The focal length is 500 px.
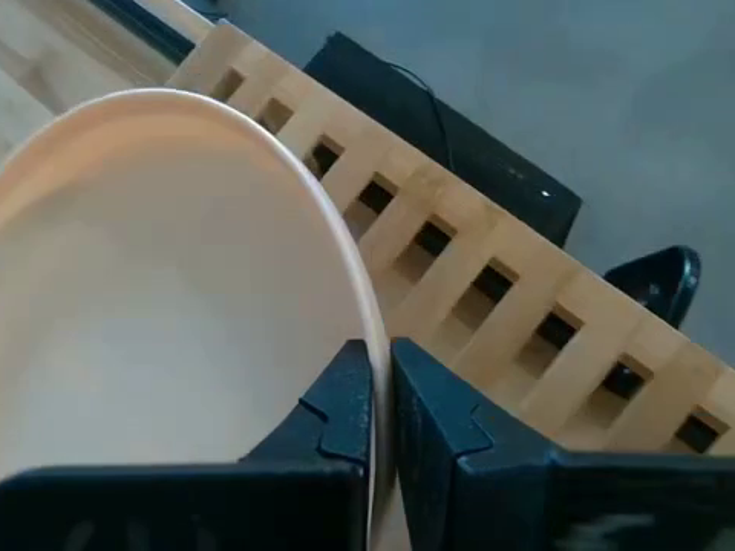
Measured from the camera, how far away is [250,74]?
20.5cm

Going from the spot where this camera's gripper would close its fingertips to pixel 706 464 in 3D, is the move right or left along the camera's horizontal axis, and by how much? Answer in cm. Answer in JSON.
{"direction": "right", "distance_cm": 2.2}

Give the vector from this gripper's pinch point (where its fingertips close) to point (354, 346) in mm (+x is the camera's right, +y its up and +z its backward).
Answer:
(-5, 5, 11)

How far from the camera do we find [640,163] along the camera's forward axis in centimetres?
122.0

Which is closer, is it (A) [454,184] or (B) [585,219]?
(A) [454,184]

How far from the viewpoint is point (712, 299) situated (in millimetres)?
1158

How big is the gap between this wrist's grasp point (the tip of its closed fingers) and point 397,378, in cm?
2.0

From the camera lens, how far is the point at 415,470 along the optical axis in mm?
79

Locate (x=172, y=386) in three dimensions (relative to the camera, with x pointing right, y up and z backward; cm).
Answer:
(-5.7, -3.2, -14.1)

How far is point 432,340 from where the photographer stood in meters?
0.183

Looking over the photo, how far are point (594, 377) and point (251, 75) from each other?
0.176 metres

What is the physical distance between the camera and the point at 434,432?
0.229 feet

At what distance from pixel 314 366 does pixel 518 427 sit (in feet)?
0.200

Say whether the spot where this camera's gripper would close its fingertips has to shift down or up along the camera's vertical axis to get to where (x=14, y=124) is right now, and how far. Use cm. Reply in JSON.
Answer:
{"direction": "up", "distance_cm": 15.0}

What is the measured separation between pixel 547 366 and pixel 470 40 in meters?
1.315

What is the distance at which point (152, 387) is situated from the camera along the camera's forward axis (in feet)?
0.471

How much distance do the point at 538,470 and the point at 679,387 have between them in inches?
6.17

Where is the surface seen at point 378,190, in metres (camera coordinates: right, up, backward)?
(0.004, 0.034, -0.198)

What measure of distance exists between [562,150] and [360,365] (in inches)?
50.55

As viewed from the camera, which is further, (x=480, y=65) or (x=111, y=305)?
(x=480, y=65)

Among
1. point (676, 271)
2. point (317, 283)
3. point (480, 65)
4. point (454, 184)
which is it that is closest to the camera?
point (317, 283)

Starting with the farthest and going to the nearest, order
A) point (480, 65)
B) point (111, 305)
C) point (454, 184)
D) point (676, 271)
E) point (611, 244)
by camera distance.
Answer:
point (480, 65)
point (611, 244)
point (676, 271)
point (454, 184)
point (111, 305)

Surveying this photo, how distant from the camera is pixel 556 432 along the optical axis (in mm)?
173

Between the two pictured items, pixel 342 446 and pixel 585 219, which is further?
pixel 585 219

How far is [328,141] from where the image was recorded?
0.651ft

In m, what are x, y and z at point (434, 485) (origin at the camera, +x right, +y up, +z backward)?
(0.009, -0.030, -0.071)

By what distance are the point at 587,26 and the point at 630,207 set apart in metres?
0.479
